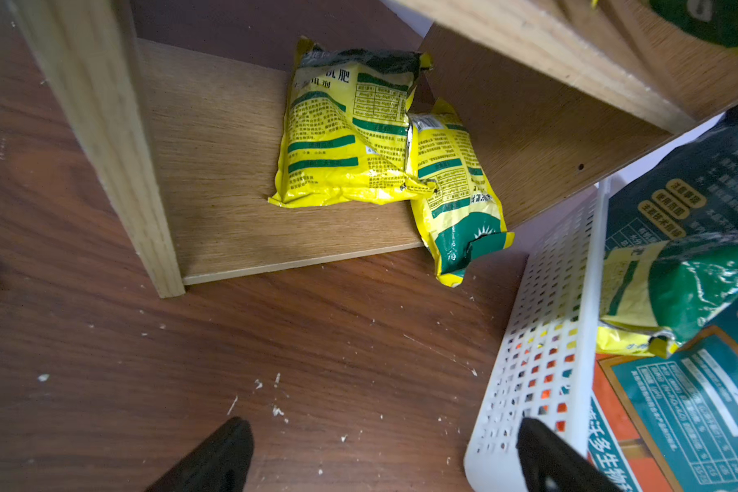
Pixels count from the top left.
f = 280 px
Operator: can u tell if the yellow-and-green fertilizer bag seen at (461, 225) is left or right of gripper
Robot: right
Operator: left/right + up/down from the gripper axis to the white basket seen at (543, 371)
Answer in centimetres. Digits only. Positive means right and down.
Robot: [+10.7, +5.6]
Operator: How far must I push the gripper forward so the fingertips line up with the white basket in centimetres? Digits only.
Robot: 6.8
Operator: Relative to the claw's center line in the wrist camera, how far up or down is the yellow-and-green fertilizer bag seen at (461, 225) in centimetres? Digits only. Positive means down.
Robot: -0.5
